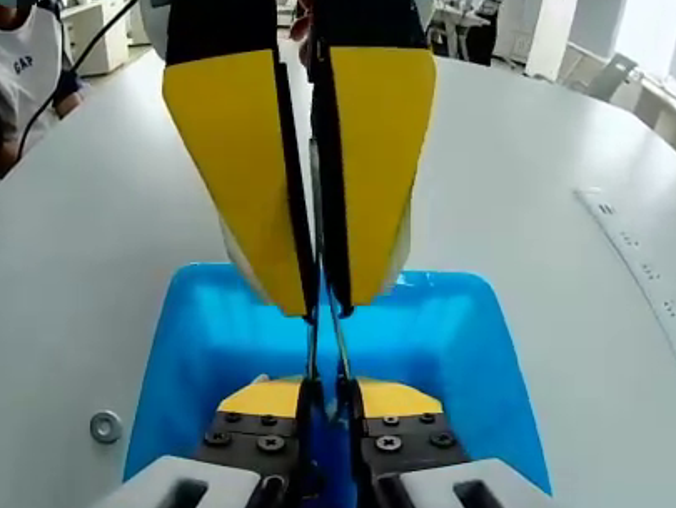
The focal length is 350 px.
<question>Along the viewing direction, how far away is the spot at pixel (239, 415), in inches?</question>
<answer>3.3 in</answer>
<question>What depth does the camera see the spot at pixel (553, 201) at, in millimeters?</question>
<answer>278 mm</answer>
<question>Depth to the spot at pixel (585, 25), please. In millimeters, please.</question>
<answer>2499 mm</answer>
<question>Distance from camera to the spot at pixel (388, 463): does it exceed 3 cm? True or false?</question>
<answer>true</answer>
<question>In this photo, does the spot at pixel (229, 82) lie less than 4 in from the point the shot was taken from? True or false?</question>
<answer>true</answer>
